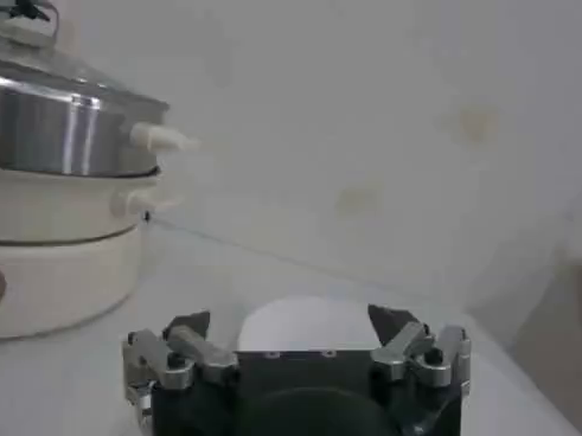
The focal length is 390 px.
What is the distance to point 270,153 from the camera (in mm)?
676

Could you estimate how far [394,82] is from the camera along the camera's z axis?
0.639 m

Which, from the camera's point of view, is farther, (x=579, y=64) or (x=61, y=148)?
(x=579, y=64)

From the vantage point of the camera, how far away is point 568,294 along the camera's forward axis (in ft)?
2.273

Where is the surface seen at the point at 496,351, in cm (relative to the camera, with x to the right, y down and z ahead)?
(30.0, 19.5, 57.3)

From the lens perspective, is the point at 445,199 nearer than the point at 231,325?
No

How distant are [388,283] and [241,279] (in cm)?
28.5

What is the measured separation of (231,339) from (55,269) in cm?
19.0

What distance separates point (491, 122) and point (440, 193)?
137 millimetres

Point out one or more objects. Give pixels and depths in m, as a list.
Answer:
- steamer (21, 120): 0.264 m

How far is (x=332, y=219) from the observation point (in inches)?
27.24

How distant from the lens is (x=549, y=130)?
2.103 ft

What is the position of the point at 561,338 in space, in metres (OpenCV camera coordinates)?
(0.486, 0.217, 0.709)

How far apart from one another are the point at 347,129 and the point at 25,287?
517 mm

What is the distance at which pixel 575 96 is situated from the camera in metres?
0.629

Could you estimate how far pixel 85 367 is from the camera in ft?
1.025

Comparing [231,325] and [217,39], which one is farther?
[217,39]

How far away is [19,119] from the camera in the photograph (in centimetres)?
26.4
